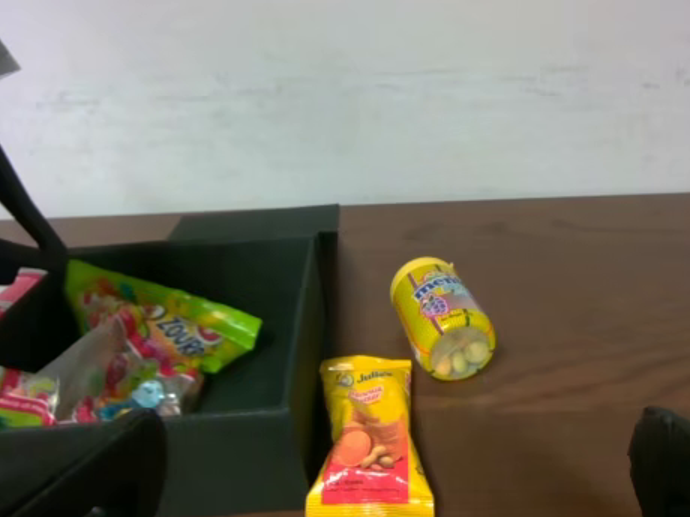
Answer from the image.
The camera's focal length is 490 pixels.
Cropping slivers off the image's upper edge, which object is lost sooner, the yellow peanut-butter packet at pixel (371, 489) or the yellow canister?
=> The yellow canister.
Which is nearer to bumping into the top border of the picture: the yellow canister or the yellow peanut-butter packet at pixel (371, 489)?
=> The yellow canister.
